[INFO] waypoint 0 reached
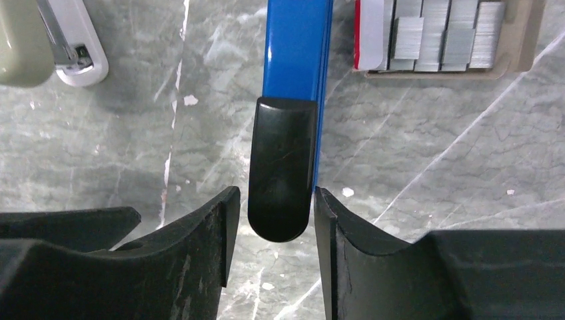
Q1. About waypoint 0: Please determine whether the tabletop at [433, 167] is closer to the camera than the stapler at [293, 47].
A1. No

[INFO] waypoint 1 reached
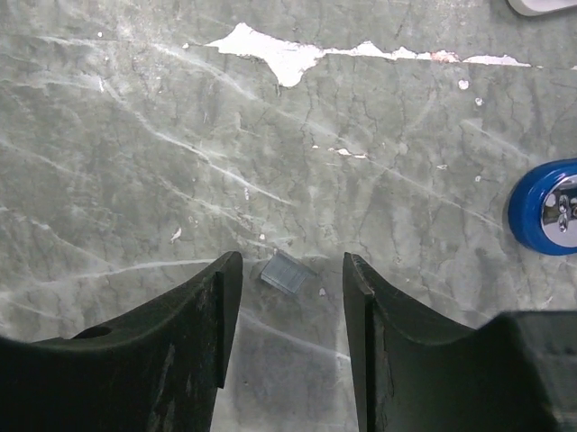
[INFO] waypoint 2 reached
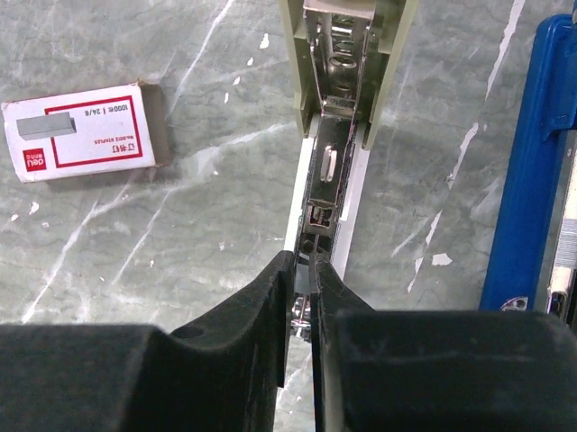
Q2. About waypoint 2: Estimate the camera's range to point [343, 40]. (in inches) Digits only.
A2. 3.3

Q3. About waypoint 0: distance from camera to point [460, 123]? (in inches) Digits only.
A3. 6.5

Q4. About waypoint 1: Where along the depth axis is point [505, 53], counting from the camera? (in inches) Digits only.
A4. 5.4

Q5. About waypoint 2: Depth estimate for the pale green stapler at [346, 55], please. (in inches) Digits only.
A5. 3.6

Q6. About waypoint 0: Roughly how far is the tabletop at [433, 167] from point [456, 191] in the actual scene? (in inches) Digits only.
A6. 0.9

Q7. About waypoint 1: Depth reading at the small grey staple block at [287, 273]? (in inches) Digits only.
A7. 6.1

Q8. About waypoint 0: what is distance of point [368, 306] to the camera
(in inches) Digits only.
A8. 2.5

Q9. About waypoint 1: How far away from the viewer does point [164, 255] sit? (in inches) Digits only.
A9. 6.1

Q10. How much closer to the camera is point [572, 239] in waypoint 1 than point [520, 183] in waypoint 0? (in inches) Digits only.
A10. 1.2

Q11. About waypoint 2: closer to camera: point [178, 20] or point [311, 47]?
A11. point [311, 47]

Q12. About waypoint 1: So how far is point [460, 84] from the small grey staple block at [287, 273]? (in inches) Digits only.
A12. 3.8

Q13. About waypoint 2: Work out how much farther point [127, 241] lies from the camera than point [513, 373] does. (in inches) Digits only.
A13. 6.8

